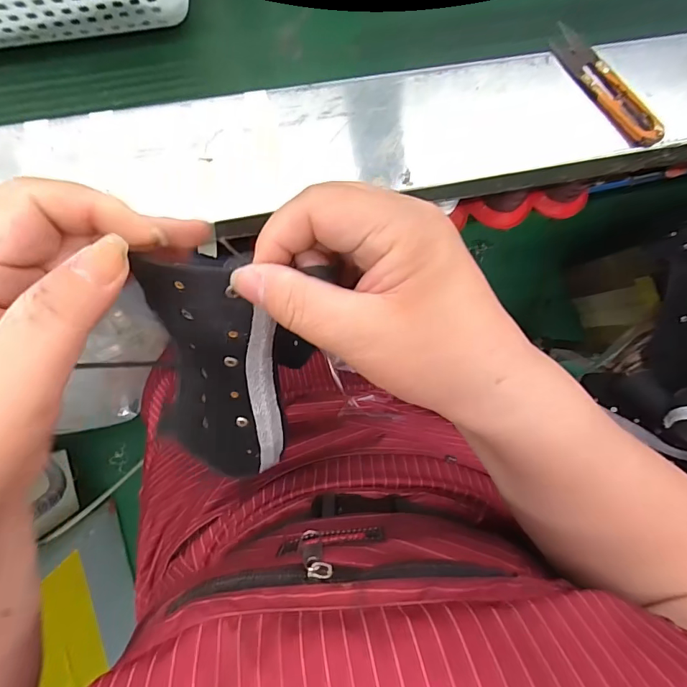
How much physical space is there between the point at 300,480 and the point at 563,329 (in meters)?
1.01

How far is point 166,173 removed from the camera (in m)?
0.30

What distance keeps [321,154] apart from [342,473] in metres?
0.23

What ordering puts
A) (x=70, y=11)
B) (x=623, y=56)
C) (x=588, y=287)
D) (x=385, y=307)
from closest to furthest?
1. (x=385, y=307)
2. (x=70, y=11)
3. (x=623, y=56)
4. (x=588, y=287)

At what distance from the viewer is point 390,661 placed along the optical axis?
5.78 inches

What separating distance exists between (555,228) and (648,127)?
82.4 cm

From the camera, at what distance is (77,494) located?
90.9 cm

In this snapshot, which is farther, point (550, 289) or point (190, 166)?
point (550, 289)

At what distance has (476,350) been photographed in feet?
0.51

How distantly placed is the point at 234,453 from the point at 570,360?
0.90 m

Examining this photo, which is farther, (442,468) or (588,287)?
(588,287)

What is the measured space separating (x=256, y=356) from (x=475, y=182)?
238 mm

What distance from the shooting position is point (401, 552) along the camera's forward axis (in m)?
0.21

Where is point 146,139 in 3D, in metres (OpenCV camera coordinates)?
(-0.136, -0.140, 0.300)

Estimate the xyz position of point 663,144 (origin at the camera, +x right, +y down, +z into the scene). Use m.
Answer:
(0.255, -0.158, 0.347)

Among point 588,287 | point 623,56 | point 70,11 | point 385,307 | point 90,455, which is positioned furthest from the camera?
point 588,287

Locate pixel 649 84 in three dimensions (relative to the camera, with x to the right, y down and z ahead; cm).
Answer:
(24.4, -20.6, 34.8)

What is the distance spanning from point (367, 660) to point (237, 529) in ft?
0.54

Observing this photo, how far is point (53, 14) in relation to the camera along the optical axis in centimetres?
28.9

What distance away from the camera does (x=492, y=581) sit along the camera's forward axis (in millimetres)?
188

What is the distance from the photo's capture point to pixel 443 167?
0.32m

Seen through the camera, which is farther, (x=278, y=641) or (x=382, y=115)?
(x=382, y=115)

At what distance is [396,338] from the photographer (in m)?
0.15
